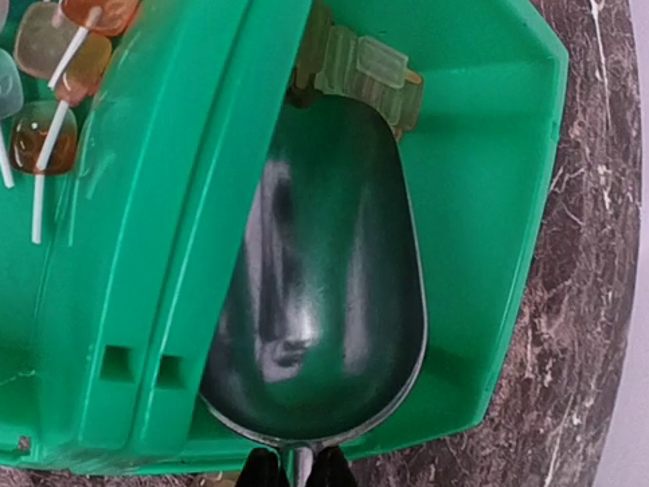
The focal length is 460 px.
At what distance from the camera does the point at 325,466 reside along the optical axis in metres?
0.079

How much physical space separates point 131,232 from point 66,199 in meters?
0.067

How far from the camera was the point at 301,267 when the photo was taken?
10.5 cm

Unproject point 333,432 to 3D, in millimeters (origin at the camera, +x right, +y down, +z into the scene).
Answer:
(2, 38, 88)

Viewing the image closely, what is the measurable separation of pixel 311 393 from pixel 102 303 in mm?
48

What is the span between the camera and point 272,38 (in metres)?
0.073

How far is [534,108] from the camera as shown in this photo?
5.98 inches

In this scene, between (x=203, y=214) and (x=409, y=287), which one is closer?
(x=203, y=214)

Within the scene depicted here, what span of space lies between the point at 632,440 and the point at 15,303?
0.636 metres

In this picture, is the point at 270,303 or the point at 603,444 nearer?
the point at 270,303

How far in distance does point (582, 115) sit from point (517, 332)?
0.172m

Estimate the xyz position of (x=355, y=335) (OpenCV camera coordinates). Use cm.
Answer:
(0.7, 2.0, 10.1)

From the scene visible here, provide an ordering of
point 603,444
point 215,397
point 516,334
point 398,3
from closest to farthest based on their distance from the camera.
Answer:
1. point 215,397
2. point 398,3
3. point 516,334
4. point 603,444

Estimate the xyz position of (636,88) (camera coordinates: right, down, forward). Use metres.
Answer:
(0.302, -0.145, 0.356)

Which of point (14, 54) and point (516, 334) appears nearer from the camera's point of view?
point (14, 54)

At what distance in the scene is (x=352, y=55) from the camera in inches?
6.21

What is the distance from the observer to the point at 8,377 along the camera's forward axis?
0.338 feet

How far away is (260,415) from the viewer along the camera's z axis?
0.090 metres

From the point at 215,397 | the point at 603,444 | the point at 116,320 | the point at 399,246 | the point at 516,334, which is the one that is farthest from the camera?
the point at 603,444

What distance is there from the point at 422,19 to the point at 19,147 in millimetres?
135

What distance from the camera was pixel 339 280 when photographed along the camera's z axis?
105 millimetres

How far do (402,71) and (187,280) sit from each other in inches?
5.37

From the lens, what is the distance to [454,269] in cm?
17.4
